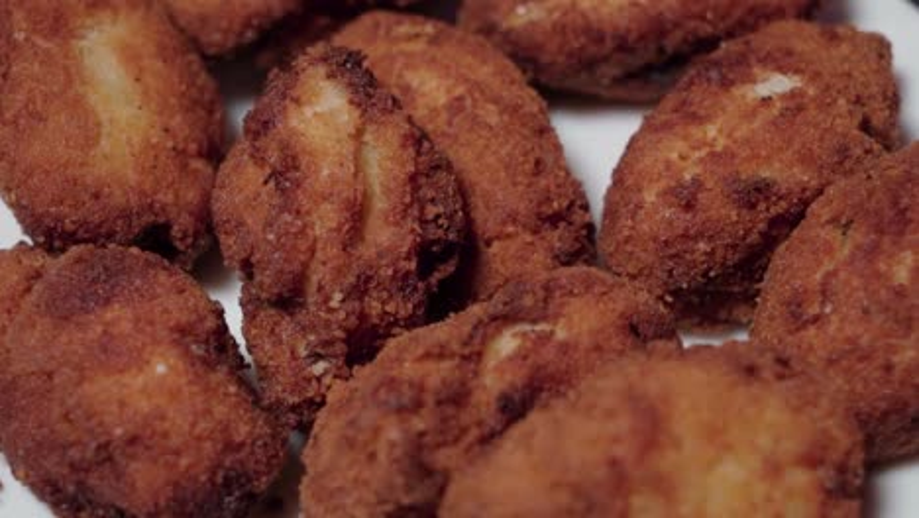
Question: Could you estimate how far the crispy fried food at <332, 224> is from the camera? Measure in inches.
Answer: 14.9in

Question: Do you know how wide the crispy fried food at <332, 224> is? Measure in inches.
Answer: 1.9in

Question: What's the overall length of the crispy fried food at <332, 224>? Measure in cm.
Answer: 7.3cm

